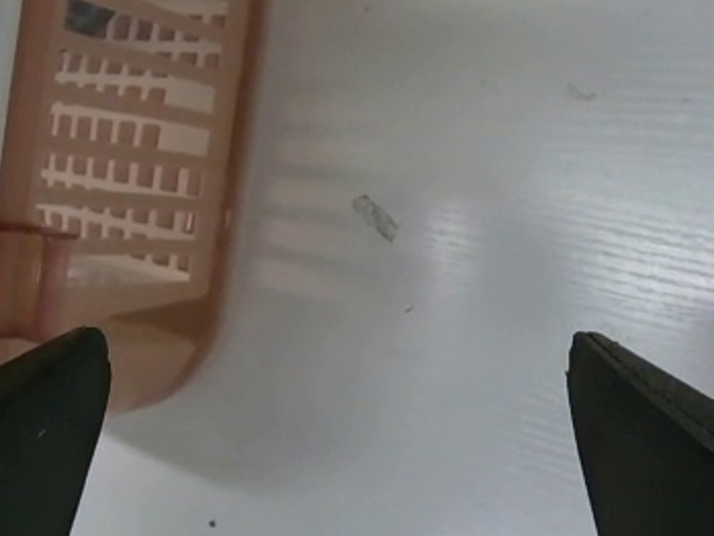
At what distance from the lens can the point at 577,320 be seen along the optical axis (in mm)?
333

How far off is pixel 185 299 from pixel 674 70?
26.3 centimetres

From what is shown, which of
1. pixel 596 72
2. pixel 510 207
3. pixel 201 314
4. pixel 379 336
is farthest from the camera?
pixel 201 314

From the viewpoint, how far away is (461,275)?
36.7cm

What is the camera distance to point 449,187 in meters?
0.372

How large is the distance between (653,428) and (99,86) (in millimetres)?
304

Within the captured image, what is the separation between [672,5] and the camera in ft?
1.024

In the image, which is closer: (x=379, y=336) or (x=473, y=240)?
(x=473, y=240)

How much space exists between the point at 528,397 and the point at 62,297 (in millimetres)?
197

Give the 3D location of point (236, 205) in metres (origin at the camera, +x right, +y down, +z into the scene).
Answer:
(-0.068, -0.035, 0.451)

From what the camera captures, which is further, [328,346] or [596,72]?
[328,346]

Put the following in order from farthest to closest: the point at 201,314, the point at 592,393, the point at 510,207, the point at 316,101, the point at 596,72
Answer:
the point at 201,314 → the point at 316,101 → the point at 510,207 → the point at 596,72 → the point at 592,393

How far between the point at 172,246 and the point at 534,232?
0.182 m

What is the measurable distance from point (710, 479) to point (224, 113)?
0.368m

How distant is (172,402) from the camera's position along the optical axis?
18.99 inches

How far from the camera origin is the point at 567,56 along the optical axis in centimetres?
33.8

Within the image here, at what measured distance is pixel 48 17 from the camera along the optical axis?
1.031ft

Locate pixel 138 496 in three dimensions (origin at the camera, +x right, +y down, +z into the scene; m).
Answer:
(-0.135, 0.140, 0.499)

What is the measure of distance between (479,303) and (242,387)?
155mm

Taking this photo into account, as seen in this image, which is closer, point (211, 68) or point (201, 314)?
point (211, 68)

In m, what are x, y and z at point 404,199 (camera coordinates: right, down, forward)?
(0.023, -0.033, 0.387)

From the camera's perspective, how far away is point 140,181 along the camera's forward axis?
38.2 centimetres

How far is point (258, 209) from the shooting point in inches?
17.45
